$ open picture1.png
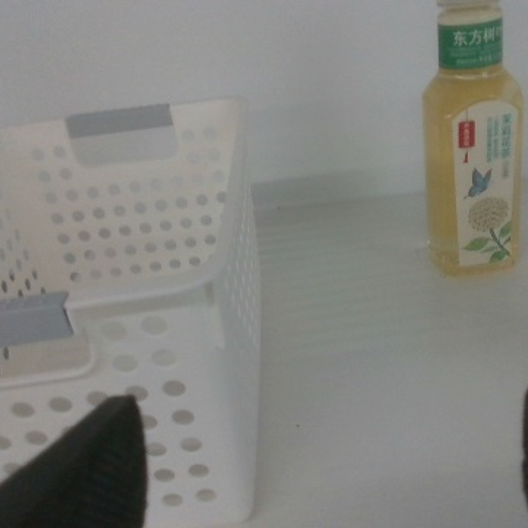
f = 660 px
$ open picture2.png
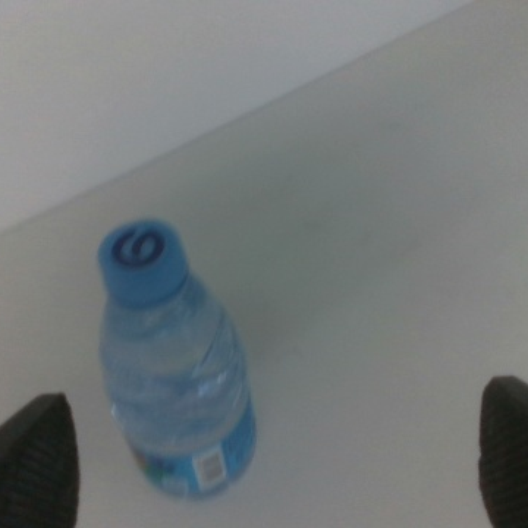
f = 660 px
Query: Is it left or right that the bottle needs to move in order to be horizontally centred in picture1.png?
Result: left
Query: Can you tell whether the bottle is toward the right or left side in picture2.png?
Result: left
